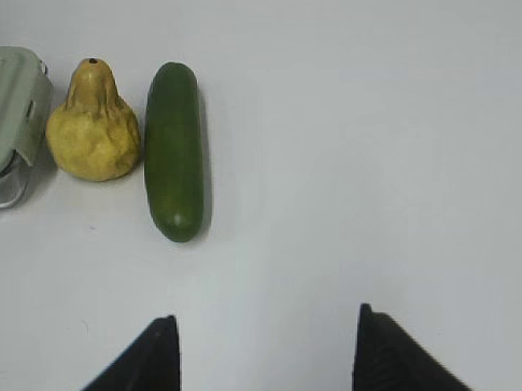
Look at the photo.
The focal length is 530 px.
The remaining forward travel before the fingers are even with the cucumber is 0.284 metres.
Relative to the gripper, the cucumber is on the left.
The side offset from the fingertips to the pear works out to 0.121 metres to the left.
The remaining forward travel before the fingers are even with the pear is 0.283 metres.
